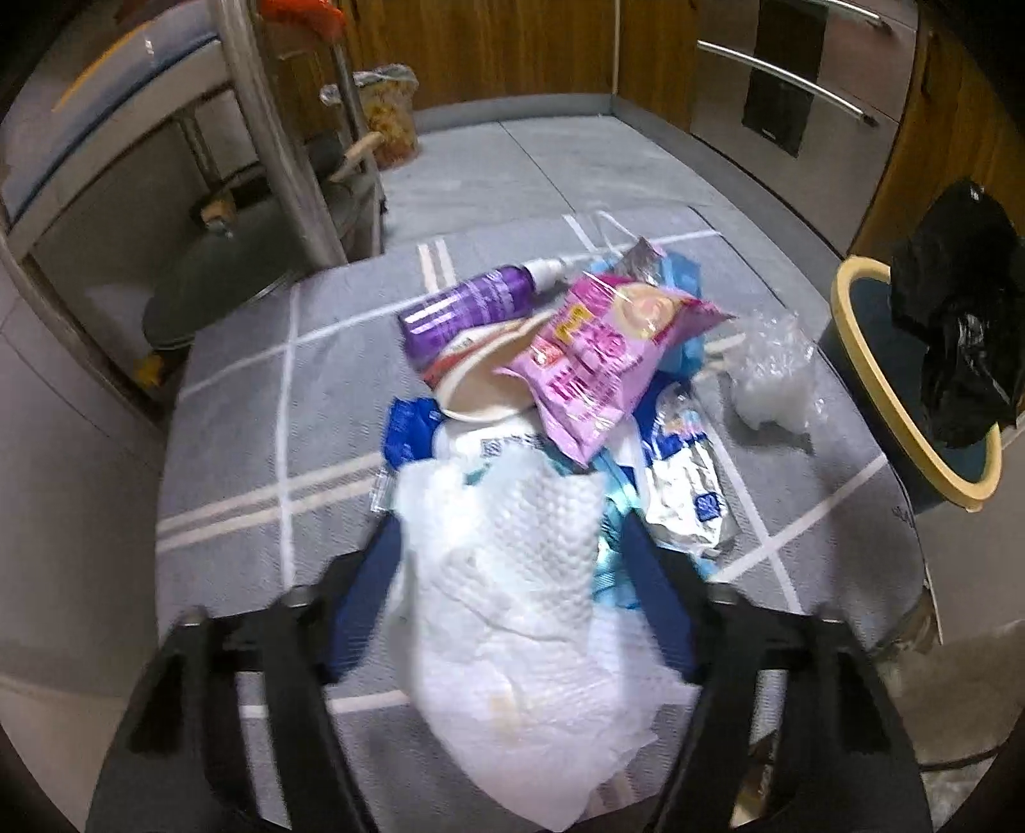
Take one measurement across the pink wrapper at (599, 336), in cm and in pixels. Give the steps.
True size ≈ 5.0 cm
Edge pixels: (565, 302), (648, 384)
Size in pixels = √((648 − 565)² + (384 − 302)²) = 117 px
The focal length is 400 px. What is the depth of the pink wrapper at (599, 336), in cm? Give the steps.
Distance = focal length × true size / size in pixels = 400 × 5.0 / 117 = 17.1 cm
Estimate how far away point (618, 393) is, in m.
0.16
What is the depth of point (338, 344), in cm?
25.8
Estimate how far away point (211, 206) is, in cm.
31.0
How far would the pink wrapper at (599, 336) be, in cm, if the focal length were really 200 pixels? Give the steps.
Distance = focal length × true size / size in pixels = 200 × 5.0 / 117 = 8.5 cm
